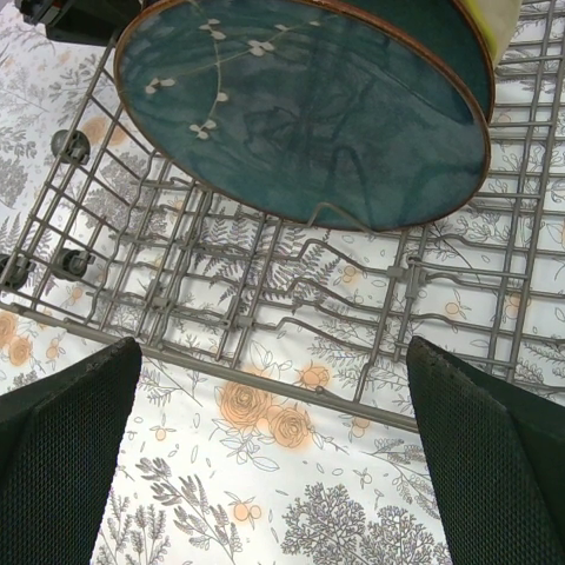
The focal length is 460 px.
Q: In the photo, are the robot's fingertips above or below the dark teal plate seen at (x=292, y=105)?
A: below
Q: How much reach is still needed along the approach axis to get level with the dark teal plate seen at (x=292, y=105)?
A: 141 mm
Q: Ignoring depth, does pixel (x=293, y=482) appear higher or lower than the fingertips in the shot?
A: lower
